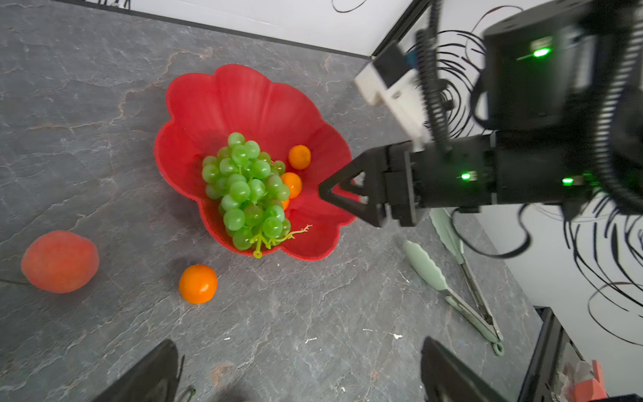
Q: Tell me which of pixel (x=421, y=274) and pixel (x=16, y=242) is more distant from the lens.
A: Pixel (x=421, y=274)
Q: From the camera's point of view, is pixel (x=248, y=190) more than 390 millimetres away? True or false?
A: False
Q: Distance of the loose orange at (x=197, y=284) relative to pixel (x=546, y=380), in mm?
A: 615 millimetres
